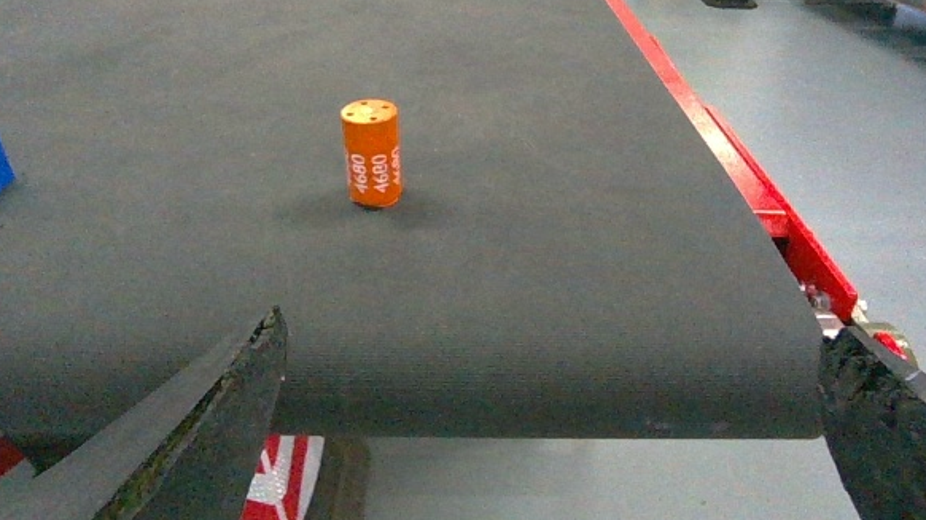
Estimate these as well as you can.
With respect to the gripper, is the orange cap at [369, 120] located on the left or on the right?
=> I'd say left.
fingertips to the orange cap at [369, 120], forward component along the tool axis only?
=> 37.5 centimetres more.
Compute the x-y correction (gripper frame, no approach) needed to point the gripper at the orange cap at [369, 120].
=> Go 9.4 centimetres to the left and 13.9 centimetres down.
